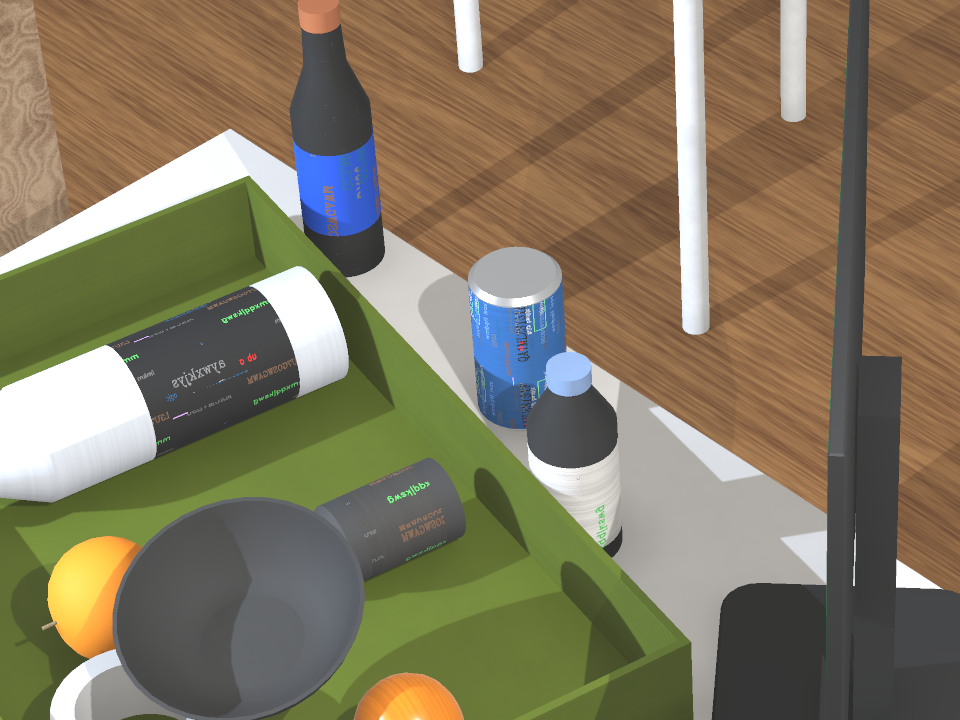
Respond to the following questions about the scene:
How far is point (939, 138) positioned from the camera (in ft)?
11.98

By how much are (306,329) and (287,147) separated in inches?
53.61

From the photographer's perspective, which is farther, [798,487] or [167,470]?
[798,487]

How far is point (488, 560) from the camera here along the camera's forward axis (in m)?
2.28

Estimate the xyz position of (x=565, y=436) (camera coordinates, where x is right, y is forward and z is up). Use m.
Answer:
(0.056, 2.204, -0.051)

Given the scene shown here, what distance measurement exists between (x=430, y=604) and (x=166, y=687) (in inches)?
8.59

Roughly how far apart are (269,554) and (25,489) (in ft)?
0.76

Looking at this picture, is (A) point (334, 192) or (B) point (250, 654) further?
(A) point (334, 192)

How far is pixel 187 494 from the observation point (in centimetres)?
235.4

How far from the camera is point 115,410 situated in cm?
231.7

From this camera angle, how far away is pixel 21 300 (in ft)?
8.06

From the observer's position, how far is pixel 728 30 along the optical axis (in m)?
3.83

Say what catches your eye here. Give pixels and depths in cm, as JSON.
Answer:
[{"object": "bottle", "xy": [398, 516], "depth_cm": 224.7}]

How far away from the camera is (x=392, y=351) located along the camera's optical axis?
2.37 meters

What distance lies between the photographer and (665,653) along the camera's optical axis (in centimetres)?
210.4

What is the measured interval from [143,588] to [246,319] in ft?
0.93

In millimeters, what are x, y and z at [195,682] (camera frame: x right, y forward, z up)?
(-182, 2137, -206)

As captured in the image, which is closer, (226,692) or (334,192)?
(226,692)
